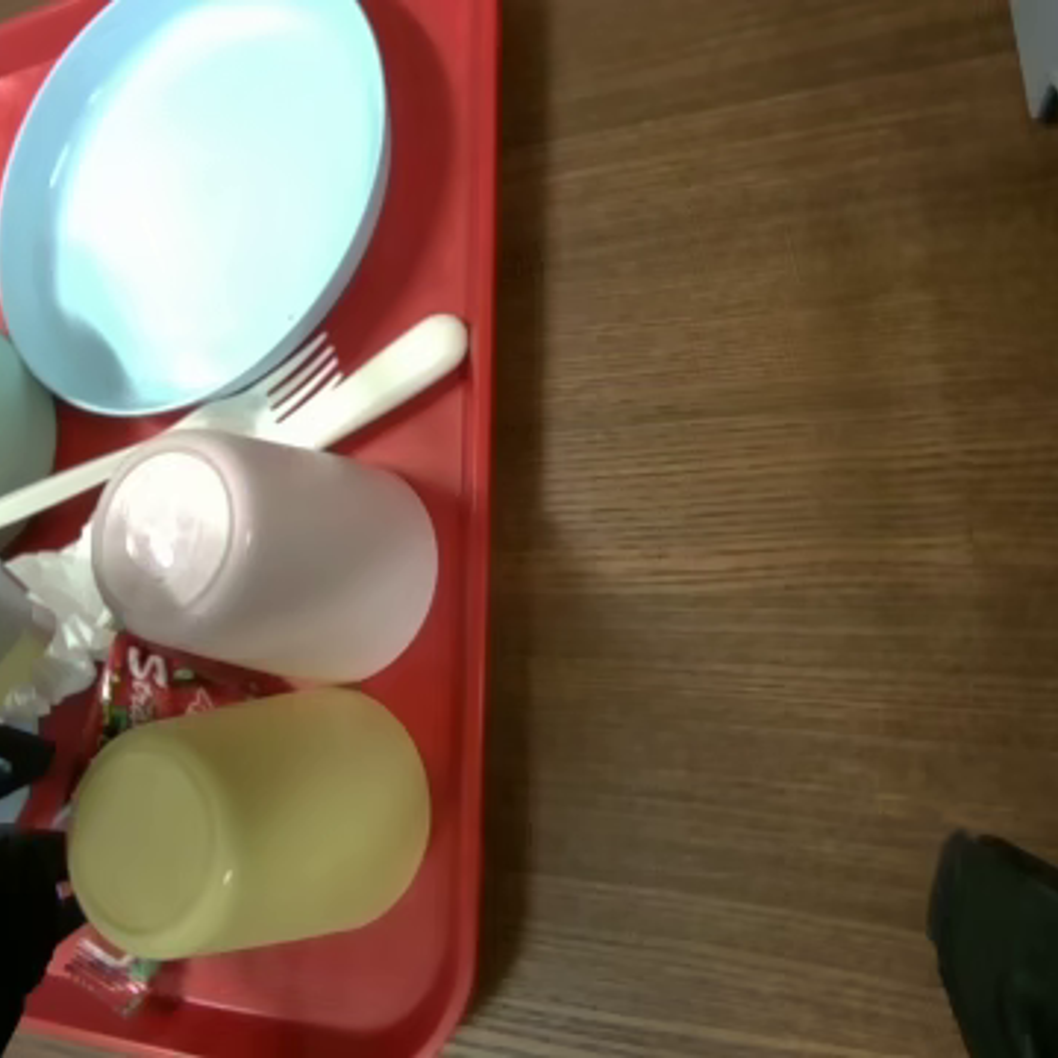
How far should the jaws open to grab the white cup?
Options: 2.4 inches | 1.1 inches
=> 2.4 inches
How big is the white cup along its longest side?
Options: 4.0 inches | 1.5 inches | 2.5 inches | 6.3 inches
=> 4.0 inches
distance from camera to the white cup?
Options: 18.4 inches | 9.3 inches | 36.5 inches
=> 9.3 inches
